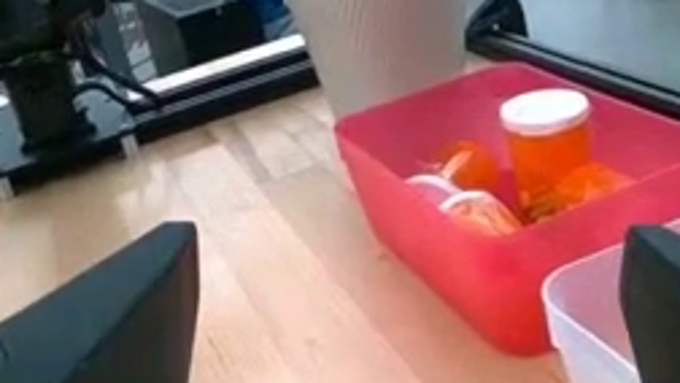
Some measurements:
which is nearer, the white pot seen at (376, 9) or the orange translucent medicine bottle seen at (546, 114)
the orange translucent medicine bottle
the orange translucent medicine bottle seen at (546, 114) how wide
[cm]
4.2 centimetres
